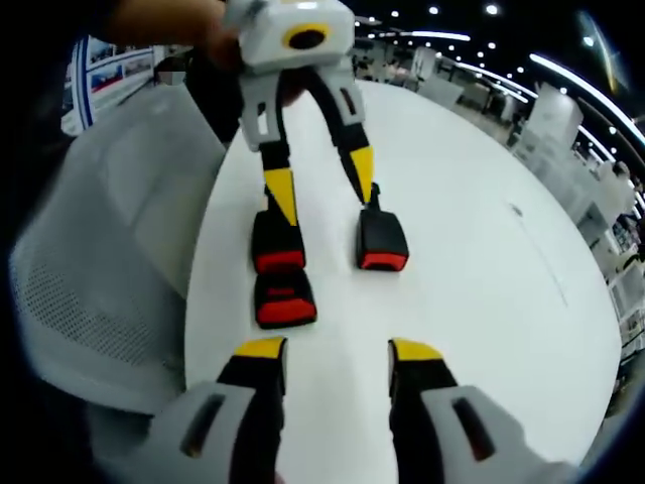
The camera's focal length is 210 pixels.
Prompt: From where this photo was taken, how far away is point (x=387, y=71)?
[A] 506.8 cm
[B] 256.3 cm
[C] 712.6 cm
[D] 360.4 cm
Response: [D] 360.4 cm

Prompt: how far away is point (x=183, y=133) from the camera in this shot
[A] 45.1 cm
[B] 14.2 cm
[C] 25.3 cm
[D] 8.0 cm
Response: [C] 25.3 cm

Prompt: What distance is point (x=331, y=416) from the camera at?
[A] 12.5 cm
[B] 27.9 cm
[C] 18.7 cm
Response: [A] 12.5 cm

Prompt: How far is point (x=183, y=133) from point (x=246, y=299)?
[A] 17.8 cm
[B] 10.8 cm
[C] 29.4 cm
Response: [C] 29.4 cm

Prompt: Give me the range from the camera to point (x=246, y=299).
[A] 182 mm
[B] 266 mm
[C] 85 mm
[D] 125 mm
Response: [A] 182 mm

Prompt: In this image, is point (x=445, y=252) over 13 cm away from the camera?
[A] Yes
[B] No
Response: [A] Yes

